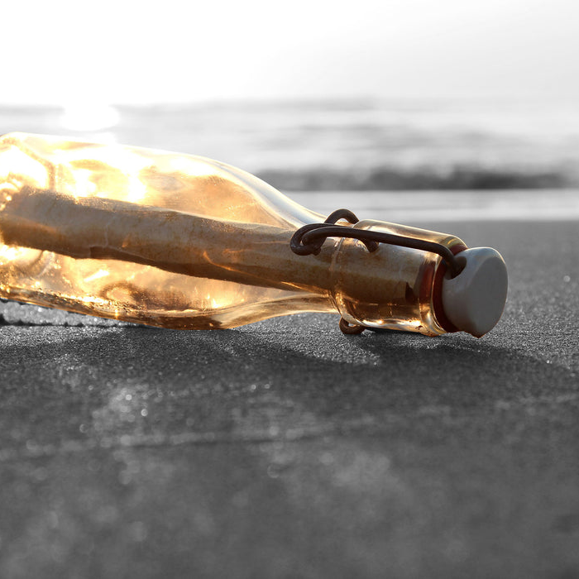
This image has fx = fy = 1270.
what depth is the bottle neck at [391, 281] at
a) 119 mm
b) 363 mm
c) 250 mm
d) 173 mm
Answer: b)
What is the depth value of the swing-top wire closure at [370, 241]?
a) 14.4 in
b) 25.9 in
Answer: a)
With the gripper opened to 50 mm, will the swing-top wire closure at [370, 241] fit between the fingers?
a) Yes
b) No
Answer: a)
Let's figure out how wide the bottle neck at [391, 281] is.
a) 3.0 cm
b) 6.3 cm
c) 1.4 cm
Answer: a)
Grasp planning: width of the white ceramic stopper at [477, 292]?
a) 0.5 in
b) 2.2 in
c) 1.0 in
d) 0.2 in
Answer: c)
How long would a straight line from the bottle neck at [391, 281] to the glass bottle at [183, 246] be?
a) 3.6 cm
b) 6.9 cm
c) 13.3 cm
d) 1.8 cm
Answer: b)
